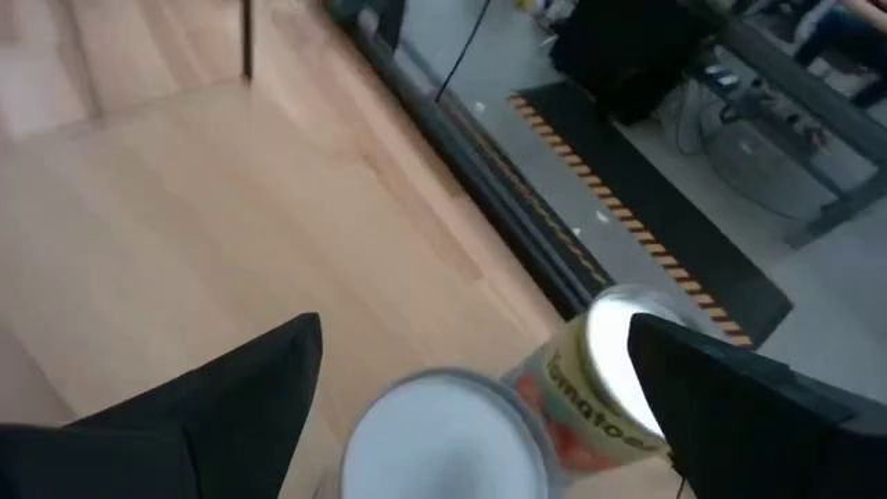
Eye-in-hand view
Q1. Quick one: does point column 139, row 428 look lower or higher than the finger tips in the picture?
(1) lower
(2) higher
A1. 1

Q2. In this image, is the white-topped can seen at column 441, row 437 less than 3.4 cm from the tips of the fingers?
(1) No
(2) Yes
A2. 1

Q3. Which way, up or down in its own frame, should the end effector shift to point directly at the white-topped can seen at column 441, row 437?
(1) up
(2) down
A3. 2

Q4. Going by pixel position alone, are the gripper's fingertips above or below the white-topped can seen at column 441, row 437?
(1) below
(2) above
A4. 2

